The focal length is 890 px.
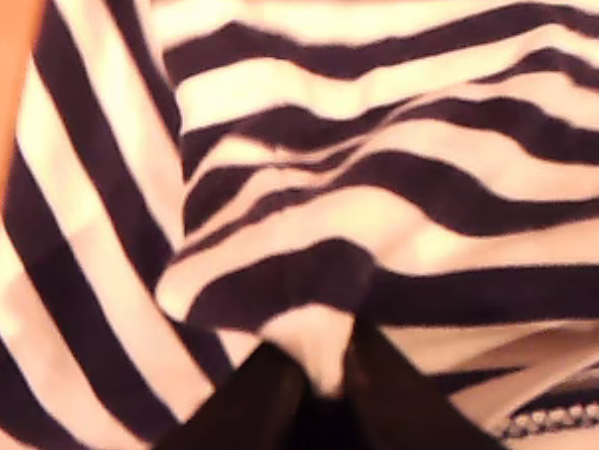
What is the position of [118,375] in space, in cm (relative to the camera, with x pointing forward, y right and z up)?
(19.7, -3.9, -3.2)

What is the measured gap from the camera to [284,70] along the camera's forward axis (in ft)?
0.651

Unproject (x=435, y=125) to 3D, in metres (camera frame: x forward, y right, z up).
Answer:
(0.203, 0.031, 0.023)

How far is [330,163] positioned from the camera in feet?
0.660

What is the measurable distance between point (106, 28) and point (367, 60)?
60mm

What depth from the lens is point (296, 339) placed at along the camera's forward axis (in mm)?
120

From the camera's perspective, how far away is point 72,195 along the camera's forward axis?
0.643 ft

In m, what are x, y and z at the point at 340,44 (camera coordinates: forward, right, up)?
(0.202, 0.009, 0.041)

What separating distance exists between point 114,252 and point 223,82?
1.74 inches

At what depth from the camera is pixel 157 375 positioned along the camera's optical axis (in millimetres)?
197

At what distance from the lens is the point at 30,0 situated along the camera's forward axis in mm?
204

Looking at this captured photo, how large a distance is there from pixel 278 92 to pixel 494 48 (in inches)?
2.07

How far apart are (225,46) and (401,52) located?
0.041 meters

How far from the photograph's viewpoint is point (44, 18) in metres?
0.199

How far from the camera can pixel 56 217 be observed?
0.641ft

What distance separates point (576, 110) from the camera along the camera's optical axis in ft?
0.682

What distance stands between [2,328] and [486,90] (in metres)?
0.120

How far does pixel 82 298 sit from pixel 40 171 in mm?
29
